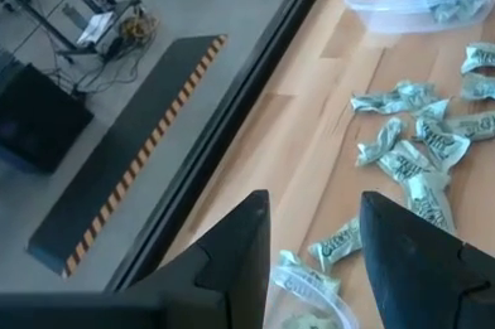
Relative to the green packet seen at (x=486, y=56), is steering to the left a move toward or away from it?
away from

Hit the green packet seen at (x=486, y=56) sideways toward the nearest side edge of the frame. Which way is that, left or right?
right

